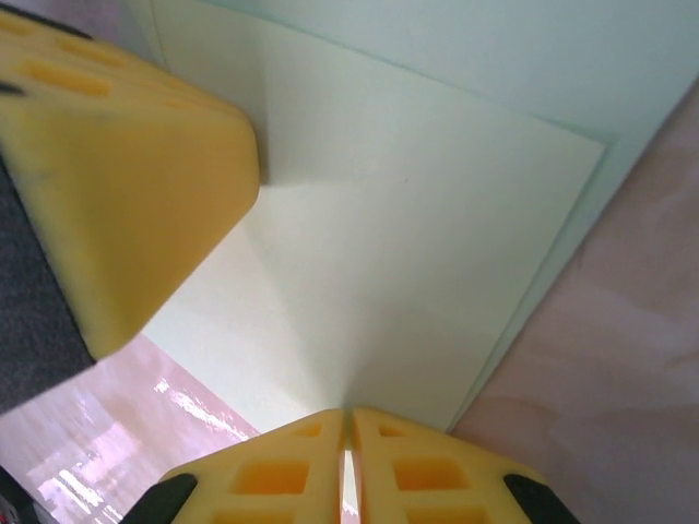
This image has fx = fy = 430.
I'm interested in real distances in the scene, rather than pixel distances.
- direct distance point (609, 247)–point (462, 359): 29 mm
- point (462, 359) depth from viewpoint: 73 mm
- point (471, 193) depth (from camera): 63 mm
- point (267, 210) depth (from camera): 85 mm
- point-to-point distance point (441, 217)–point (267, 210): 36 mm
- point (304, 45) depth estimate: 68 mm
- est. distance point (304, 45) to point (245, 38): 12 mm
